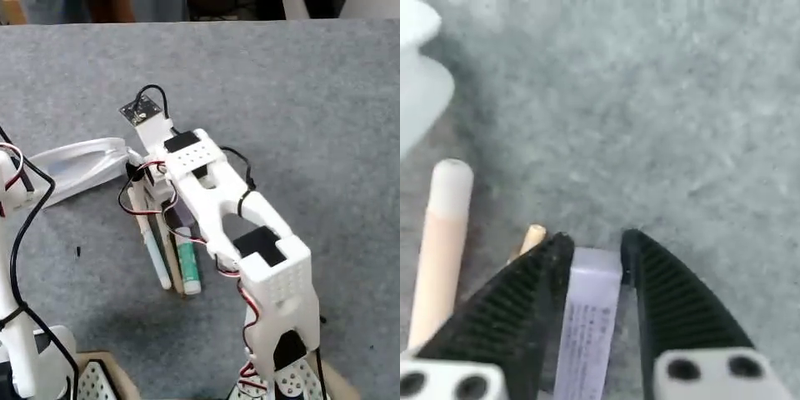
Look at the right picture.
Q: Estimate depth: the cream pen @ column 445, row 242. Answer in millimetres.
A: Around 119 mm.
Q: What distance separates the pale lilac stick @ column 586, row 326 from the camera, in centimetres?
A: Around 12.0 cm.
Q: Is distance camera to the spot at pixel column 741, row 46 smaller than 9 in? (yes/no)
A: Yes.
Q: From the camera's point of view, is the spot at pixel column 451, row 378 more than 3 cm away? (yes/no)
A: Yes.
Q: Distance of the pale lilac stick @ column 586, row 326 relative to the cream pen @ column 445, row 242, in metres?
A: Around 0.052 m.
